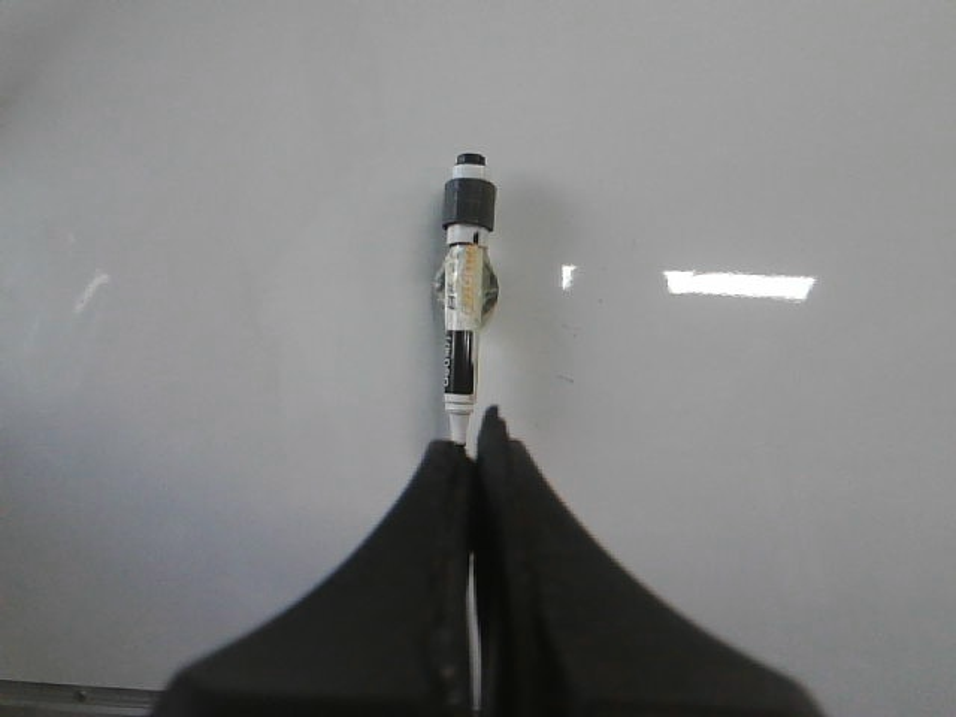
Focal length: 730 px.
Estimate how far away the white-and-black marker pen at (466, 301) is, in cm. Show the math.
Actual size ≈ 12.8 cm
Edge pixels: (466, 154), (466, 433)
Apparent size = 433 − 154 = 279 px
Distance = focal length × actual size ÷ apparent size = 730 × 12.8 ÷ 279 = 33.5 cm
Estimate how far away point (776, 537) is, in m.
0.347
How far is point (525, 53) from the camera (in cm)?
36.5
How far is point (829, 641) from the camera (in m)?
0.344
